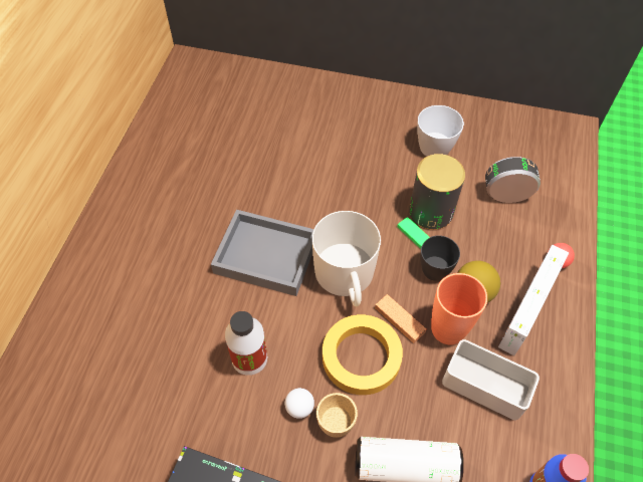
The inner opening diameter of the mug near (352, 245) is 9.7 centimeters.
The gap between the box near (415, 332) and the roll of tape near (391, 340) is 1.4 centimeters.
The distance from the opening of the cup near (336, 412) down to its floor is 3.5 centimeters.
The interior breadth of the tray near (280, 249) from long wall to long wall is 9.6 centimeters.
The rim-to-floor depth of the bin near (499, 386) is 4.4 centimeters.
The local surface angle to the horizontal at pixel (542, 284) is 0 degrees.
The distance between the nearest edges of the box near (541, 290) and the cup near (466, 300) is 4.2 centimeters.
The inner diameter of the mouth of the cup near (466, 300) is 6.4 centimeters.
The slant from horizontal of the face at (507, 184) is 90 degrees.
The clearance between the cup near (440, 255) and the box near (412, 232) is 0.9 centimeters.
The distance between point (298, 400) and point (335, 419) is 6.2 centimeters.
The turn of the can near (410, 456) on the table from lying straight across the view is 4 degrees.
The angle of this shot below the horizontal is 57 degrees.
